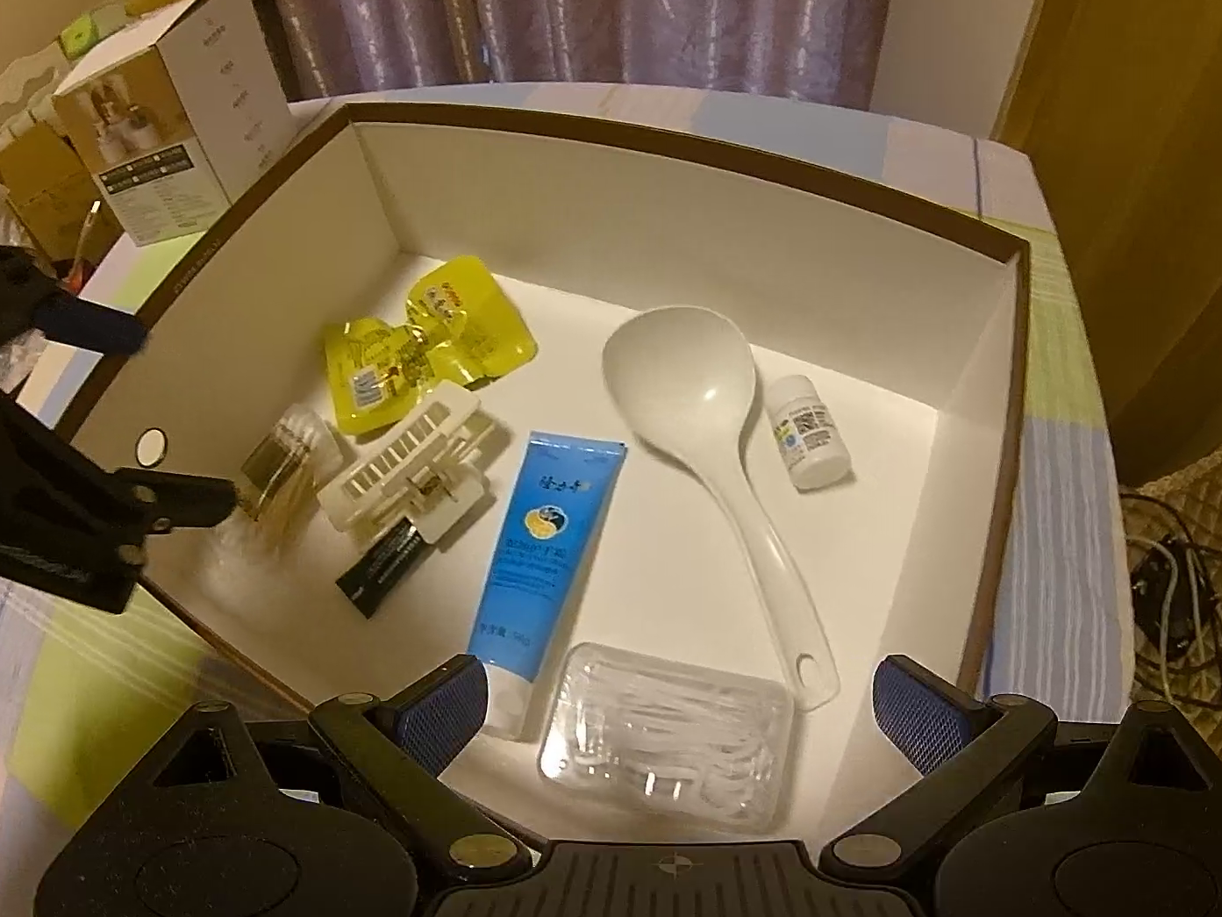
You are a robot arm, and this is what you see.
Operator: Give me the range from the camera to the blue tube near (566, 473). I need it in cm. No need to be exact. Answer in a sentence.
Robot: The range from the camera to the blue tube near (566, 473) is 29 cm.
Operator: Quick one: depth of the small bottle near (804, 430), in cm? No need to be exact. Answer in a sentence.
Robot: Relative to the camera, the small bottle near (804, 430) sits at a depth of 28 cm.
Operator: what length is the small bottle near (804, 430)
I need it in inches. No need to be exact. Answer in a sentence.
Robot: The physical length of the small bottle near (804, 430) comes to roughly 2 in.
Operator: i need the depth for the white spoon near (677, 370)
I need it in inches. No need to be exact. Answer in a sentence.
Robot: In camera coordinates, the white spoon near (677, 370) has a depth of 11 in.
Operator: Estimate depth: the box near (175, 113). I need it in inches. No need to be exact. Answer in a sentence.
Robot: Relative to the camera, the box near (175, 113) sits at a depth of 12 in.
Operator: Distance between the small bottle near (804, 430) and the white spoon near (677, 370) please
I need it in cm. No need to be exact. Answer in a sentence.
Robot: A string stretched from the small bottle near (804, 430) to the white spoon near (677, 370) would measure 6 cm.
